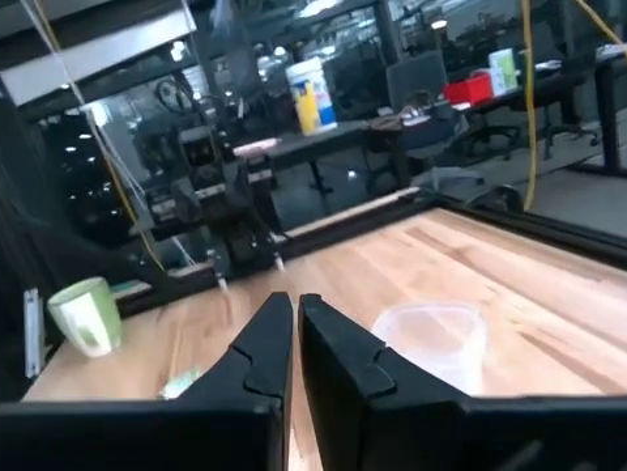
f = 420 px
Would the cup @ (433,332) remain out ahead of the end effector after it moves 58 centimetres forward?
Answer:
no
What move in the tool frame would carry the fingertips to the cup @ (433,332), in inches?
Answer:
right by 6.6 inches, down by 7.4 inches and forward by 10.8 inches
